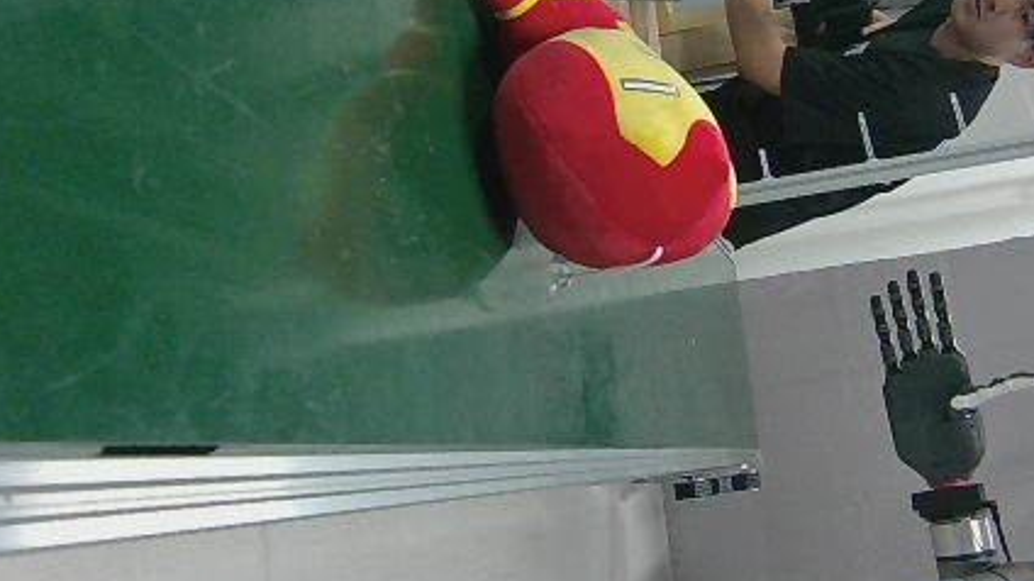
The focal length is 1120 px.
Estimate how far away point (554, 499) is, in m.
1.247
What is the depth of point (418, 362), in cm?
43.2
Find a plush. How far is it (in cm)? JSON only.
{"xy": [615, 167], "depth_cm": 54.7}
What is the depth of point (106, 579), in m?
0.543
